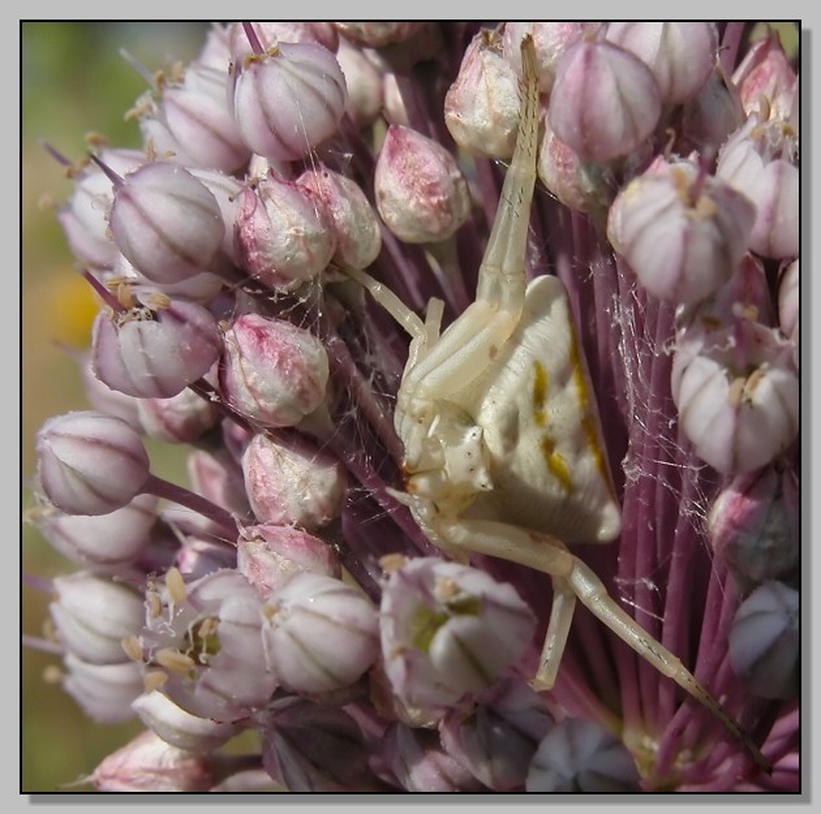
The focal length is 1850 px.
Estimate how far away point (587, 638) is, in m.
0.063
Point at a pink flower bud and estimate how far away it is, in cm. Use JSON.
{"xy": [448, 631], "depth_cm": 5.2}
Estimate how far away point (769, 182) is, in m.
0.057
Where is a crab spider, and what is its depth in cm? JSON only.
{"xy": [519, 427], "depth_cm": 5.8}
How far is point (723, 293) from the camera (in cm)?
5.5
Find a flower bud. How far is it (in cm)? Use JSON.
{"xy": [207, 645], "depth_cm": 5.7}
